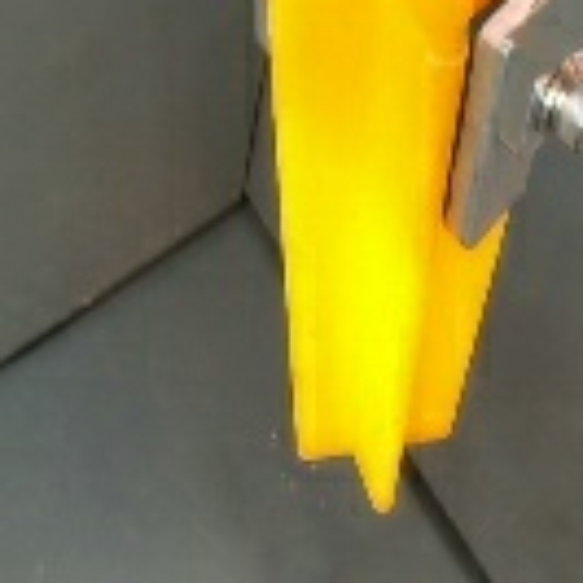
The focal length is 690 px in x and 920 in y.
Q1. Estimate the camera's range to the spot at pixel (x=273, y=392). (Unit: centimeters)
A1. 38.6 centimeters

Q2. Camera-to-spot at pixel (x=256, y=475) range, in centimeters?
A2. 36.6 centimeters

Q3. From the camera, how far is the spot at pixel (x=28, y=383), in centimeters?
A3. 38.7 centimeters

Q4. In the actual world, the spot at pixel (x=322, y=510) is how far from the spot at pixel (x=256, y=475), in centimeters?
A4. 3.7 centimeters

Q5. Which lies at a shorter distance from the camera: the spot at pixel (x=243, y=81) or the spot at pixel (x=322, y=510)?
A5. the spot at pixel (x=322, y=510)

